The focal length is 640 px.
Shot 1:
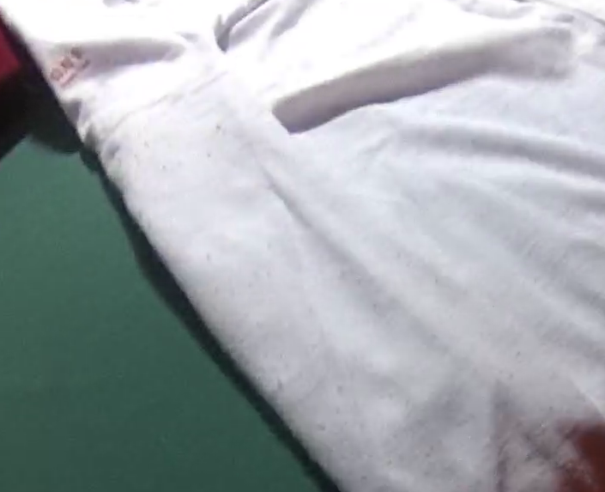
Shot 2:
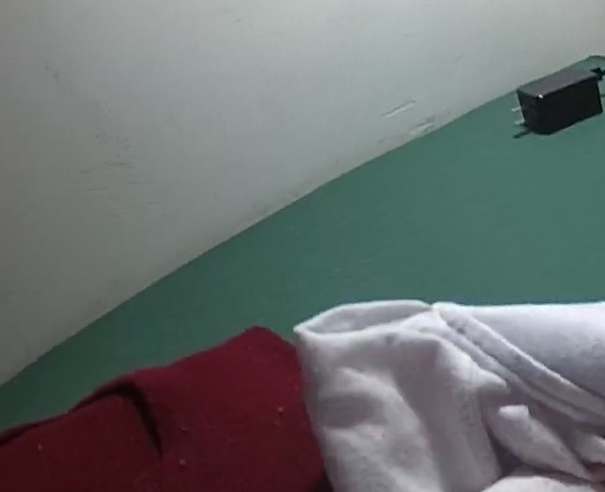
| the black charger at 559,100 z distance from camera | 0.515 m |
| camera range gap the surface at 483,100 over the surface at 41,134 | 0.113 m |
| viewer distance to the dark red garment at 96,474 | 0.268 m |
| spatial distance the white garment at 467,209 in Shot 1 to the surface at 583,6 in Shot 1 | 0.153 m |
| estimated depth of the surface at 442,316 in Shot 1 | 0.209 m |
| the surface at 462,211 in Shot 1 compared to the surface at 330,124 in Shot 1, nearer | the surface at 462,211 in Shot 1 |
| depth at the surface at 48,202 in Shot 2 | 0.550 m |
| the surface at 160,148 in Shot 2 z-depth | 0.569 m |
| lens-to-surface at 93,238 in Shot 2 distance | 0.574 m |
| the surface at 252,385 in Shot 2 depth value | 0.298 m |
